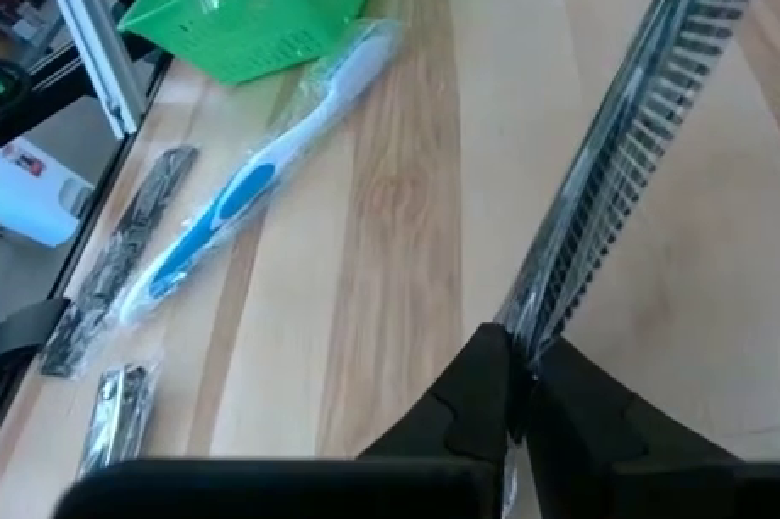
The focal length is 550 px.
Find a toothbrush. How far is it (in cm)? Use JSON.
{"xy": [355, 70], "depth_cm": 23.2}
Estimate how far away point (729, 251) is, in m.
0.124
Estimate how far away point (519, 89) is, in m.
0.187
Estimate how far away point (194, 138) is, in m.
0.296
